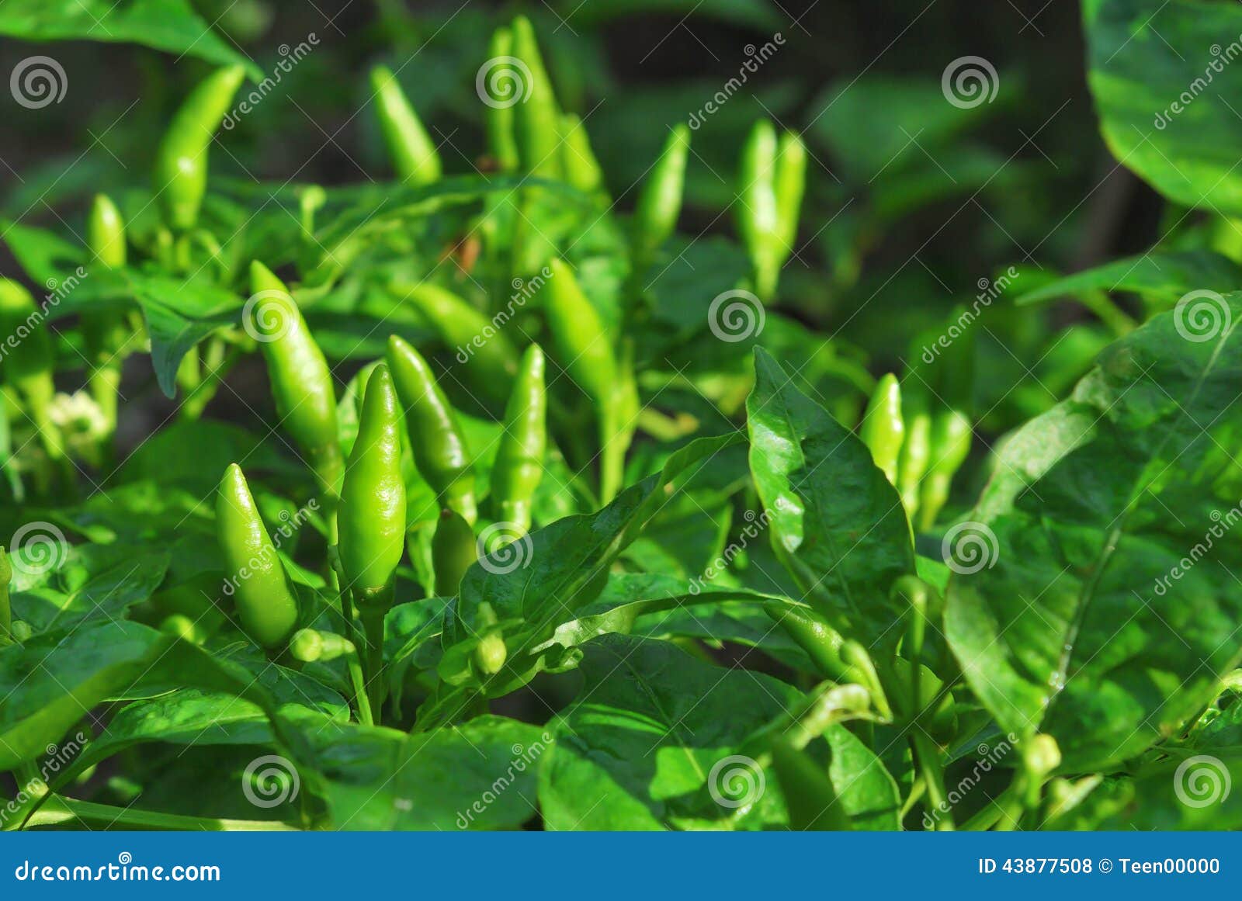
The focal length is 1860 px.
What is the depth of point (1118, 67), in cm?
35.3
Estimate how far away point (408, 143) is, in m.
0.371
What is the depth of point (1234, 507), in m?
0.244
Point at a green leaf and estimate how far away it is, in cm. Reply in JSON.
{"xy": [829, 509], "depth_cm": 25.8}
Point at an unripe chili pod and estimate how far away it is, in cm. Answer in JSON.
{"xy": [374, 495], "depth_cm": 25.5}
